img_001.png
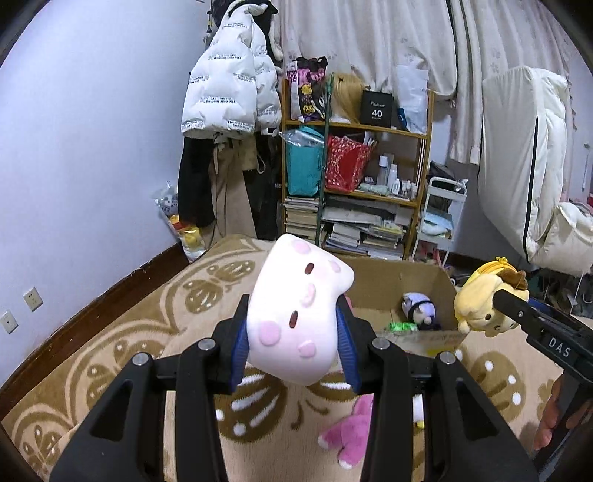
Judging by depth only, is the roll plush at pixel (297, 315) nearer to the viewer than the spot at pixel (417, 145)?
Yes
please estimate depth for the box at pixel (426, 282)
13.7 in
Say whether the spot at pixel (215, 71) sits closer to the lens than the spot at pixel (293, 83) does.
Yes
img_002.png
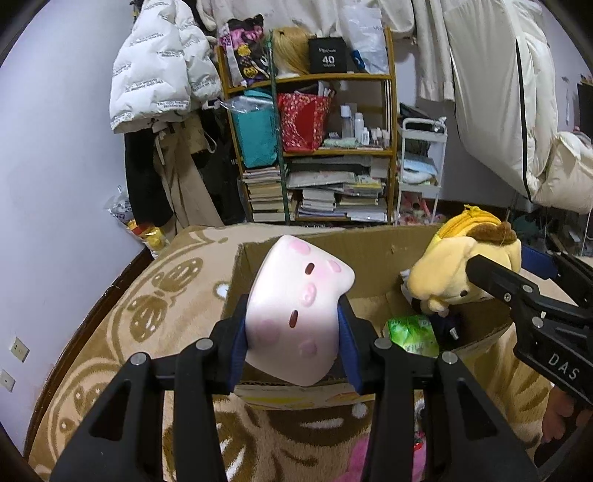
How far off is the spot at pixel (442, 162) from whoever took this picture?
28.4 in
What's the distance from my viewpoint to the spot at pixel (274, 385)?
4.6 in
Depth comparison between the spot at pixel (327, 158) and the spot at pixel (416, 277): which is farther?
The spot at pixel (327, 158)
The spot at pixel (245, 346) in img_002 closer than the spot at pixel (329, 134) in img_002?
Yes
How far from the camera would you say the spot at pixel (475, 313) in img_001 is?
5.6 in
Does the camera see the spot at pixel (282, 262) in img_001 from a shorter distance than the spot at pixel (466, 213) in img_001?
Yes
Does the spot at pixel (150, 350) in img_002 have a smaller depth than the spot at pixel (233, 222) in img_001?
Yes
